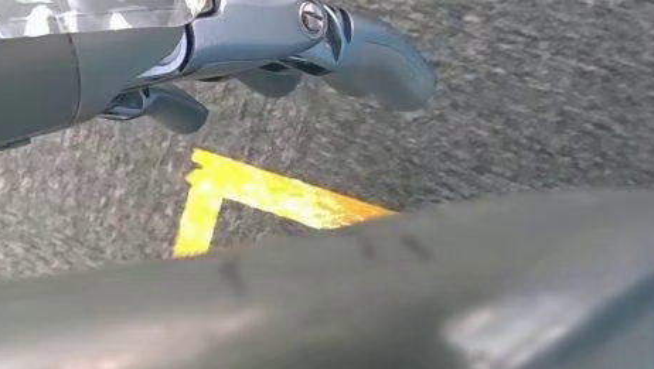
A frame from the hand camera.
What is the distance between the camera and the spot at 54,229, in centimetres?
The depth is 51.4 centimetres.
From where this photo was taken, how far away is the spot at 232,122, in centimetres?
Roughly 47.0 centimetres from the viewpoint.
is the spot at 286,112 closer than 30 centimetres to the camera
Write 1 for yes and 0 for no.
0
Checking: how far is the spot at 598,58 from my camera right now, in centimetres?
It's roughly 40.7 centimetres from the lens.
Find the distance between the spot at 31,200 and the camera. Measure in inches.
The camera is 20.4 inches from the spot at 31,200.
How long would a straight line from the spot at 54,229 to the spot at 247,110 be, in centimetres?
That's roughly 20.5 centimetres.
